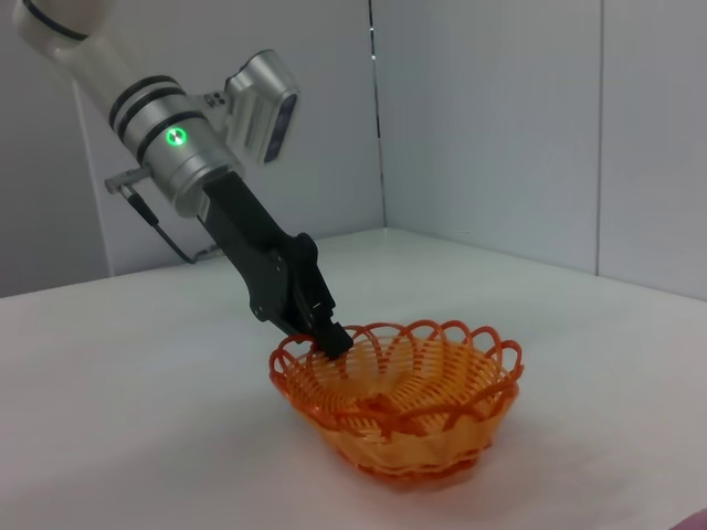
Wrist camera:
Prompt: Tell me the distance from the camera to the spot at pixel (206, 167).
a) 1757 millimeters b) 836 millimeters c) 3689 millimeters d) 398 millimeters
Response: d) 398 millimeters

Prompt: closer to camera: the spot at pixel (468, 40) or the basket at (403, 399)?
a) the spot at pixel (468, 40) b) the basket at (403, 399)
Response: b) the basket at (403, 399)

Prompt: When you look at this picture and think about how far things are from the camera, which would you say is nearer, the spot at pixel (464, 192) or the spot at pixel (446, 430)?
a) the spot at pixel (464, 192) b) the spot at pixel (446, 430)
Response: b) the spot at pixel (446, 430)

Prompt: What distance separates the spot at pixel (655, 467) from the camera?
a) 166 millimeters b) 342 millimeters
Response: b) 342 millimeters

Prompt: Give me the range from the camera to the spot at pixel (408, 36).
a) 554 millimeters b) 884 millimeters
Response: b) 884 millimeters

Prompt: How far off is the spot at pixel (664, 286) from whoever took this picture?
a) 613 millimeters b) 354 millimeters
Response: a) 613 millimeters

